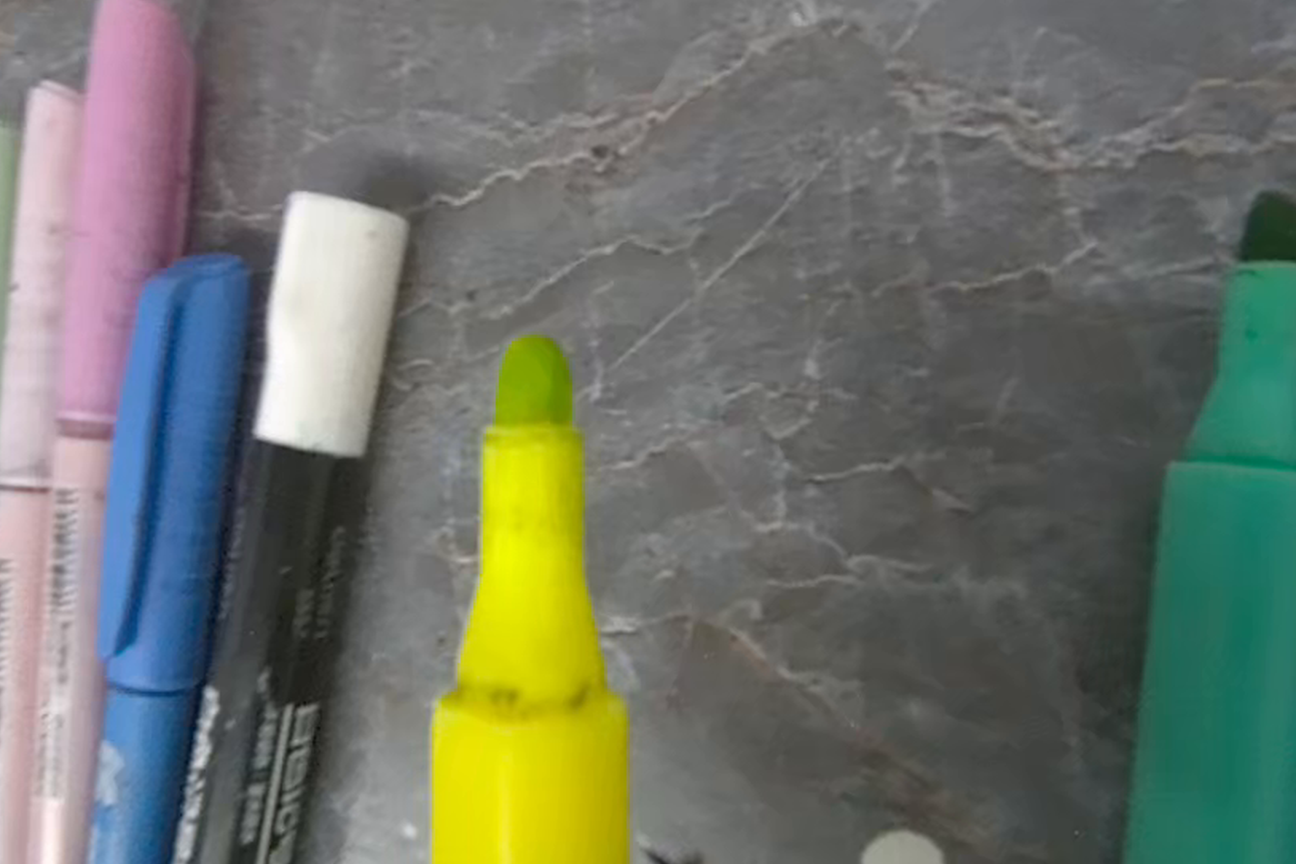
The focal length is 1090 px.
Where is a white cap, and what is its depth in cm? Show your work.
Position in the image: (343, 238)
Opposite edges: (268, 314), (387, 336)
Size in pixels = √((387 − 268)² + (336 − 314)²) = 121 px
Real size ≈ 1.6 cm
Distance from the camera = focal length × real size ÷ size in pixels = 1090 × 1.6 ÷ 121 = 14.4 cm
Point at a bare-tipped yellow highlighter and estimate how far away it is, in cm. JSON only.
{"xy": [534, 848], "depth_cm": 7.7}
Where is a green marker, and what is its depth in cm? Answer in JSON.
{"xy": [1245, 536], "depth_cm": 10.4}
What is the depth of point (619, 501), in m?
0.139
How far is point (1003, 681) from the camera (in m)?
0.121
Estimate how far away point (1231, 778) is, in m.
0.102
